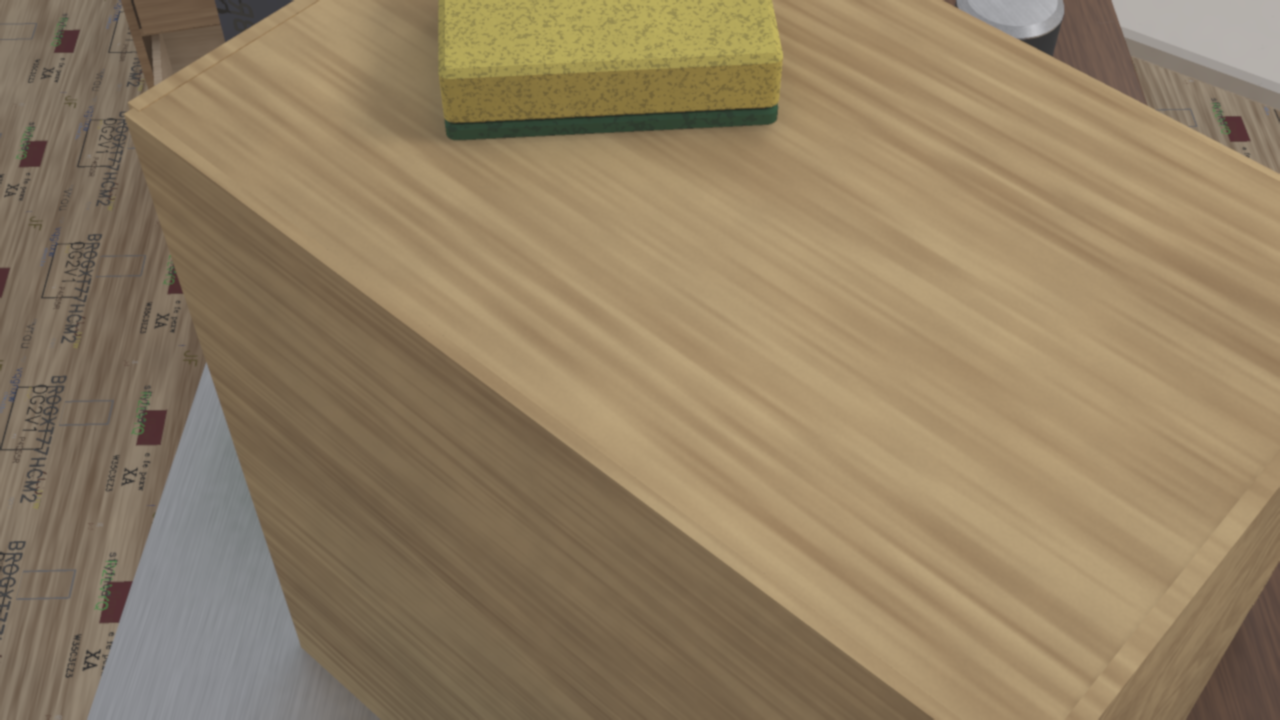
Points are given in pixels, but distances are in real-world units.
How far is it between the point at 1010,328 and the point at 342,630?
0.337 m

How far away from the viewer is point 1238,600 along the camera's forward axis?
0.491 metres

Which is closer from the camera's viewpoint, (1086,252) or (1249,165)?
(1086,252)

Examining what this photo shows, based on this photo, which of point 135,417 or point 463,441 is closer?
point 463,441

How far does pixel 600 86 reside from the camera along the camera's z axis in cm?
44.5

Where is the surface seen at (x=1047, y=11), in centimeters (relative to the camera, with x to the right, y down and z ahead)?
(20.0, -17.1, 78.2)

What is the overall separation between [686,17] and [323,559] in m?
0.263

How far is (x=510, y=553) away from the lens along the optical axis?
46.1cm

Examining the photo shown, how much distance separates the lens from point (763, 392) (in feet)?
1.313

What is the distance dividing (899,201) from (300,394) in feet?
0.650

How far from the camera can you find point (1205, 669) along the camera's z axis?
55.4 cm

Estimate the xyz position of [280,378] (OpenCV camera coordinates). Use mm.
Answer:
(-115, 6, 509)

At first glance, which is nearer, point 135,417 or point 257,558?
point 257,558

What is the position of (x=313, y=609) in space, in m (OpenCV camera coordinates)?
(-0.134, 0.103, 0.655)

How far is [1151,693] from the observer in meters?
0.422

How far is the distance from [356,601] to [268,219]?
211mm

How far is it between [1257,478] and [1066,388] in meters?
0.050

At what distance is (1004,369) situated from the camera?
0.405 m

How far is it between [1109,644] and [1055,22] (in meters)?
0.494

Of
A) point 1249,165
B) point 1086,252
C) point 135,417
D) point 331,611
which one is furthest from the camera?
point 135,417

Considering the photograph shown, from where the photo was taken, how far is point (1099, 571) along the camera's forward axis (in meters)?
0.367

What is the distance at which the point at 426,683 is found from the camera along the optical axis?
0.604 meters

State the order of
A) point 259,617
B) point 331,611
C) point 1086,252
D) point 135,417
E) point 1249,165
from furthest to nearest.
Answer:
point 135,417, point 259,617, point 331,611, point 1249,165, point 1086,252
